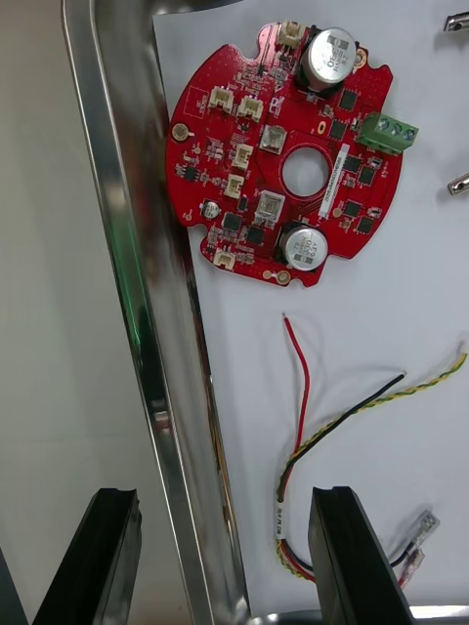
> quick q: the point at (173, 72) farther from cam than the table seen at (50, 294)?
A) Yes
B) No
B) No
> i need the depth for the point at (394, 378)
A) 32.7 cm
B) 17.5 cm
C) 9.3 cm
B) 17.5 cm
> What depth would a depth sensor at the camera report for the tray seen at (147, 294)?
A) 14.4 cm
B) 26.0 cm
A) 14.4 cm
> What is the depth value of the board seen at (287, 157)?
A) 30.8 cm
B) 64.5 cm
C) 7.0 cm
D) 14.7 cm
D) 14.7 cm
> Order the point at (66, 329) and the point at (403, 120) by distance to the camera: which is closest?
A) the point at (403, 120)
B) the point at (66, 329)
A) the point at (403, 120)
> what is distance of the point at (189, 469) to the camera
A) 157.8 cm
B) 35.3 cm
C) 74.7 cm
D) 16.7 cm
D) 16.7 cm
